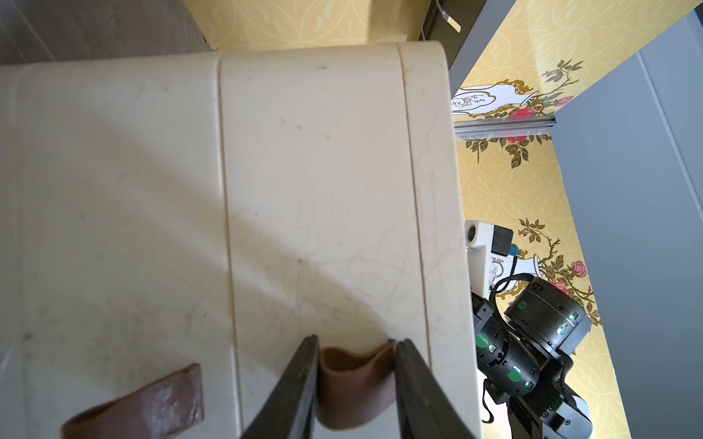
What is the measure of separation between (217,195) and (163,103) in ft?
0.129

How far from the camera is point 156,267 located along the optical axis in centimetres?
9.3

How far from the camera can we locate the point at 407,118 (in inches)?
4.14

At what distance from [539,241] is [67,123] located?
37.61 inches

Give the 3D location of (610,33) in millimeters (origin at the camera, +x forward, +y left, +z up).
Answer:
(523, -549, 360)

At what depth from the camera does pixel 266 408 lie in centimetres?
6.3

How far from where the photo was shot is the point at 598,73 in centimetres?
63.8

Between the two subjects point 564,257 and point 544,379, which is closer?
point 544,379

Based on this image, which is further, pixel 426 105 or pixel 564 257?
pixel 564 257

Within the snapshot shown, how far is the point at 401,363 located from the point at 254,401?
0.062 m

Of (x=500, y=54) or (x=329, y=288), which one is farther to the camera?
(x=500, y=54)

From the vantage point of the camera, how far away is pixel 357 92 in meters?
0.101

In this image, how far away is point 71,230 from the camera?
0.307ft

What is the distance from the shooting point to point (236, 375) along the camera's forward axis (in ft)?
0.315

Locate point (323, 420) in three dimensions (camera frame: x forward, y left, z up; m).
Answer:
(0.086, 0.010, -0.068)

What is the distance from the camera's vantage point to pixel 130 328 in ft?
0.311

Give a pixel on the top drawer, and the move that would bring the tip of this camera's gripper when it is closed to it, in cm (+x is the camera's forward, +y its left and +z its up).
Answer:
(316, 190), offset (0.1, 1.5, 5.9)

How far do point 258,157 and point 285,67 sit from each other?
0.118 feet
